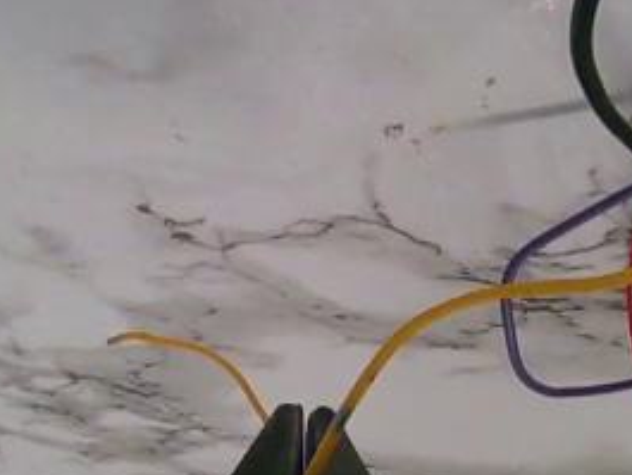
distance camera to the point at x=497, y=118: 15.4cm.
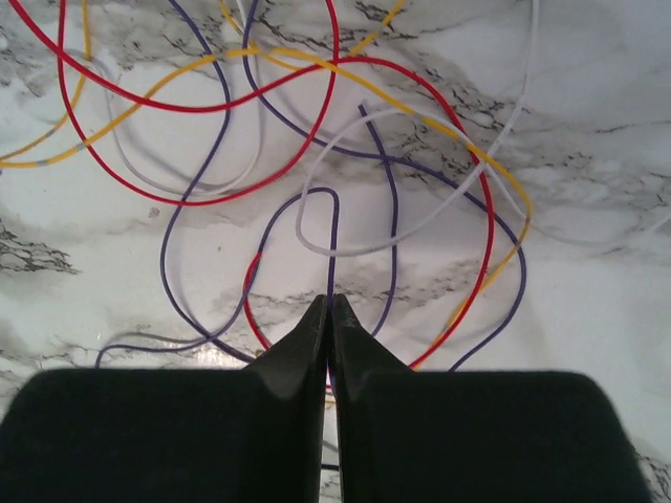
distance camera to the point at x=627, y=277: 15.5cm.
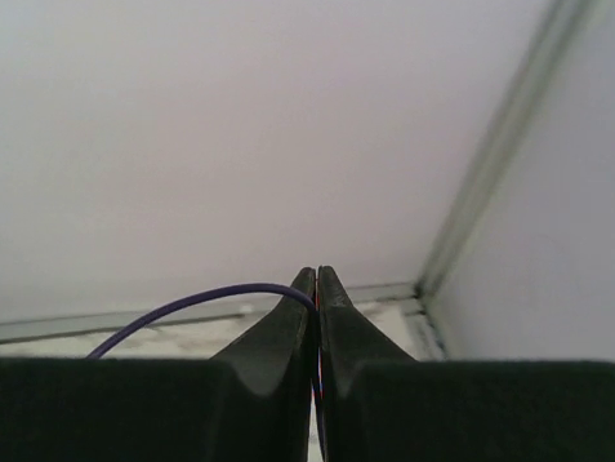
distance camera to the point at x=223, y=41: 45.3cm.
